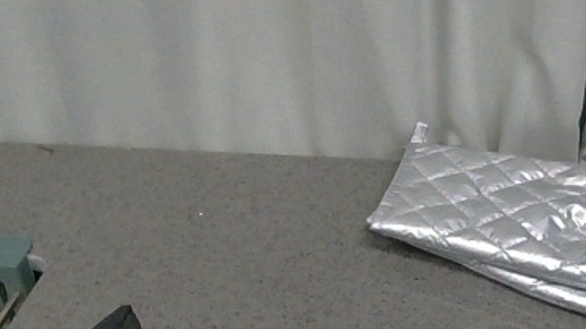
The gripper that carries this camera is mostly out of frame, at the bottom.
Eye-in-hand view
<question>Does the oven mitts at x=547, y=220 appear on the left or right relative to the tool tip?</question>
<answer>Right.</answer>
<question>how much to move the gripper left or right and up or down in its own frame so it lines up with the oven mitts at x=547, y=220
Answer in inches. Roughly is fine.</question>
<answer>Right: 6 in, down: 8 in.</answer>
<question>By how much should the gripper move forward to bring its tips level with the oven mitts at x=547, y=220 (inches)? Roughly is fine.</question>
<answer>Approx. 14 in.</answer>
